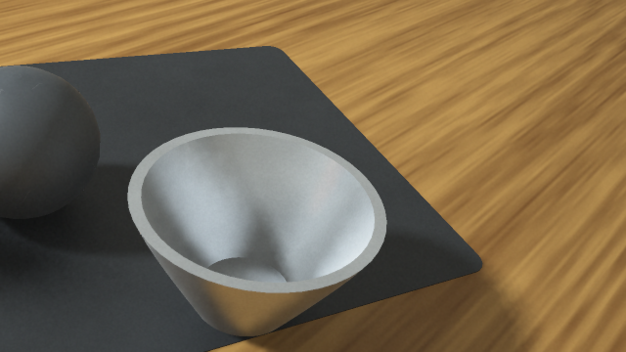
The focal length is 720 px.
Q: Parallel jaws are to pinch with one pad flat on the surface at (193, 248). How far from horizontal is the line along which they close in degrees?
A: 29
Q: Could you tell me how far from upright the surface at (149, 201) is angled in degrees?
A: 25
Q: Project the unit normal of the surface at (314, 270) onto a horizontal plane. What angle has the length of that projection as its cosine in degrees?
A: 28
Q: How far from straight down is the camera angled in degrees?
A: 55
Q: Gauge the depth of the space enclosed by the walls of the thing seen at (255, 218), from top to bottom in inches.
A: 1.7
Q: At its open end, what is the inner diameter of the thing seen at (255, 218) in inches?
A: 3.0
